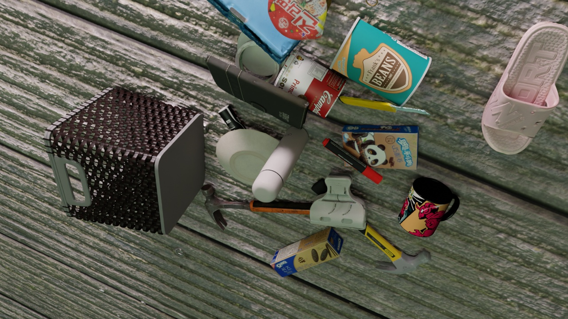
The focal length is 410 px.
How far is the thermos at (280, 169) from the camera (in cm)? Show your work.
Opposite edges: (302, 128), (259, 200)
Actual size across the line of sight ≈ 17.1 cm
Apparent size = √((302 - 259)² + (200 - 128)²) = 84 px
Distance = focal length · actual size / apparent size = 410 · 17.1 / 84 = 83.5 cm
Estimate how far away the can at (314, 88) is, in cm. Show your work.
Opposite edges: (281, 68), (337, 99)
Actual size across the line of sight ≈ 12.5 cm
Apparent size = √((337 - 281)² + (99 - 68)²) = 64 px
Distance = focal length · actual size / apparent size = 410 · 12.5 / 64 = 80.1 cm
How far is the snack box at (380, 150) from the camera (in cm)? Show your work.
Opposite edges: (342, 144), (417, 148)
Actual size across the line of sight ≈ 15.6 cm
Apparent size = √((417 - 342)² + (148 - 144)²) = 75 px
Distance = focal length · actual size / apparent size = 410 · 15.6 / 75 = 85.3 cm
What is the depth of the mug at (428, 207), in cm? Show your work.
Opposite edges: (441, 182), (417, 236)
Actual size across the line of sight ≈ 12.6 cm
Apparent size = √((441 - 417)² + (236 - 182)²) = 59 px
Distance = focal length · actual size / apparent size = 410 · 12.6 / 59 = 87.6 cm
